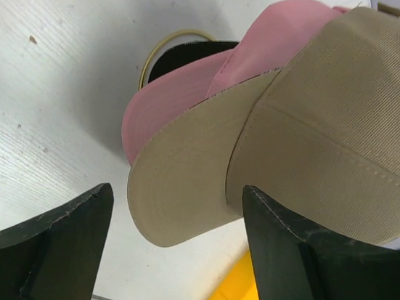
Operator: Say the depth of the spot at pixel (394, 40). Roughly is fine. Tell me briefly.
Robot: I'd estimate 173 mm.
Operator: What's the z-distance of the tan brim seen at (185, 192) from the camera? Roughly is fine. Tell me briefly.
Robot: 217 mm from the camera.
Operator: Depth to the spot at pixel (143, 206), please. Roughly is fine. Tell me briefly.
Robot: Its depth is about 214 mm.
Operator: How far does the camera sit from the pink hat seen at (200, 91)? Roughly is fine. Tell me briefly.
Robot: Close to 247 mm.
Operator: How much extra depth does the spot at pixel (139, 3) have over the spot at pixel (148, 206)? Roughly is fine. Tell me briefly.
Robot: Just about 82 mm.
Operator: How far from the pink hat seen at (200, 91) is the spot at pixel (185, 253)? Roughly is fine. Tell me briefly.
Robot: Looks like 335 mm.
